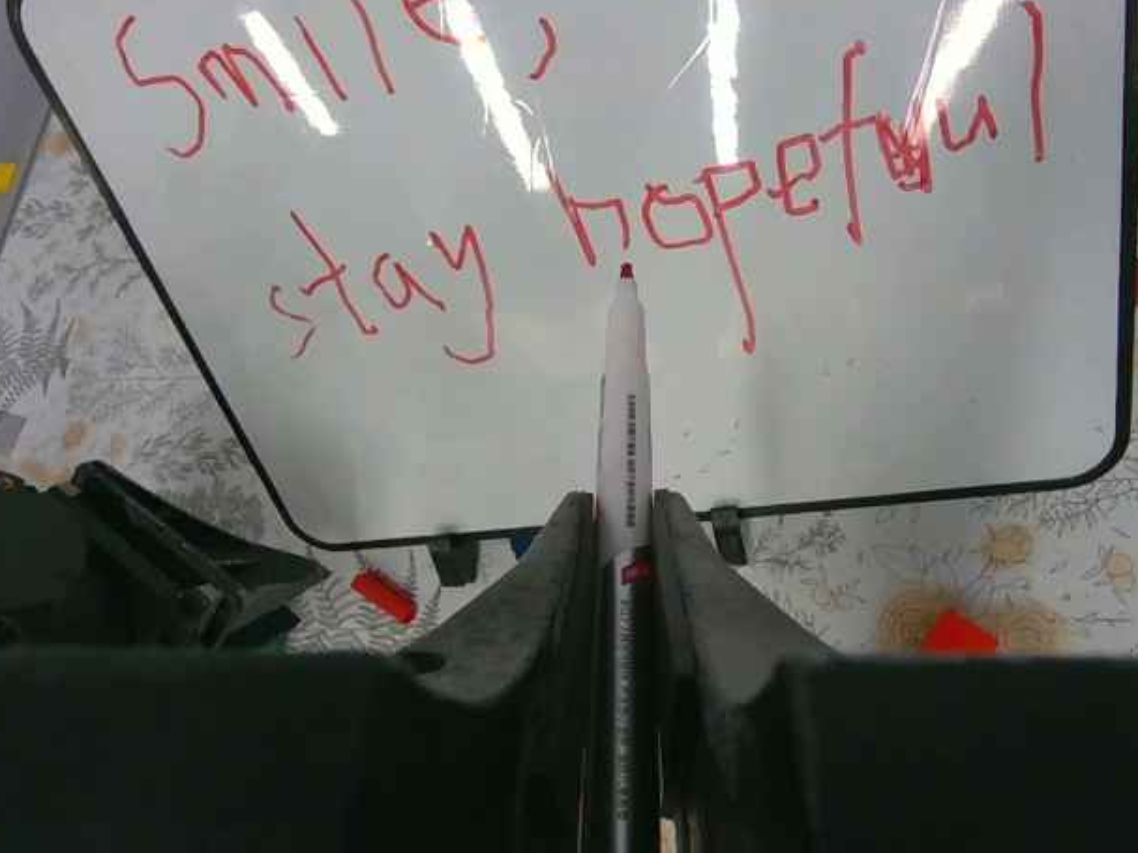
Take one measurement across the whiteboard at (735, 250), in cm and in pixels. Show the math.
True size ≈ 42.2 cm
Opposite edges: (137, 250), (1129, 250)
Size in the image = 1129 - 137 = 992 px
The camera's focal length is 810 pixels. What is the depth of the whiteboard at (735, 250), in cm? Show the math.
Distance = focal length · true size / size in the image = 810 · 42.2 / 992 = 34.5 cm
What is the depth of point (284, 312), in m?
0.38
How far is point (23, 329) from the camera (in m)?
0.63
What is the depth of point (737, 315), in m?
0.34
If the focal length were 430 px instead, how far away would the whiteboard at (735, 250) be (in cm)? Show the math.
Distance = focal length · true size / size in the image = 430 · 42.2 / 992 = 18.3 cm
